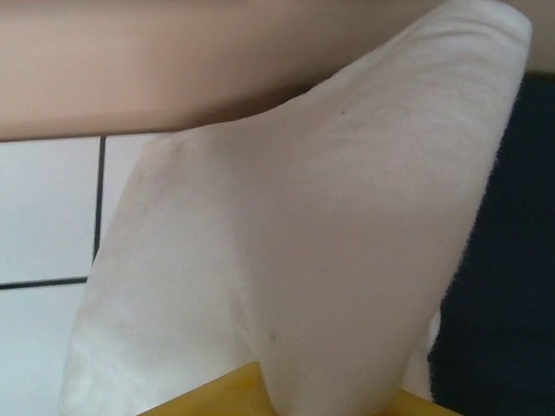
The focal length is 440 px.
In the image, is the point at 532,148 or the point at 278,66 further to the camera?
the point at 278,66

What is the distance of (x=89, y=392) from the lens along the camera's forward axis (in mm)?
216

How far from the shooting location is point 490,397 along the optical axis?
0.18 meters

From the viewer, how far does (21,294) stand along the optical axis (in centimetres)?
24.8

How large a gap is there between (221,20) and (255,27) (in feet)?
0.06

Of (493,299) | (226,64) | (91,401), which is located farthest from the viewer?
(226,64)

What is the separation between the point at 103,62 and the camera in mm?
240

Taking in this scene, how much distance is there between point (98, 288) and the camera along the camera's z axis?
240 millimetres

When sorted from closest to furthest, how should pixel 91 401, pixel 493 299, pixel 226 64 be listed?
1. pixel 493 299
2. pixel 91 401
3. pixel 226 64

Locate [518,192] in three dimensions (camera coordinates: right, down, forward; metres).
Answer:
(0.115, -0.007, 0.206)

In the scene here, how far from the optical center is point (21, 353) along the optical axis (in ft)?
0.77

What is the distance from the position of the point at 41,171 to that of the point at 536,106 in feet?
0.97

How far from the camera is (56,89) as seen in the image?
0.25 m

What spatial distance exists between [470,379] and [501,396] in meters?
0.01

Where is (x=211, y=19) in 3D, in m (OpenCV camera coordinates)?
(-0.033, -0.095, 0.222)

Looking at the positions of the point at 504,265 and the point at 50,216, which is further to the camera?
the point at 50,216

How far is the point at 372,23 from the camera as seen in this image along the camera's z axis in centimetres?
23.4

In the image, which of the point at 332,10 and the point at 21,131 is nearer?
the point at 332,10

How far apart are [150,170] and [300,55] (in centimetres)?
11.3

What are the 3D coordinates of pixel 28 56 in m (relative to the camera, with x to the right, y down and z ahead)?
(-0.131, -0.079, 0.230)

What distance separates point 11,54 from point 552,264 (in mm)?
284

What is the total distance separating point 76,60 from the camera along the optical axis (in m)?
0.24
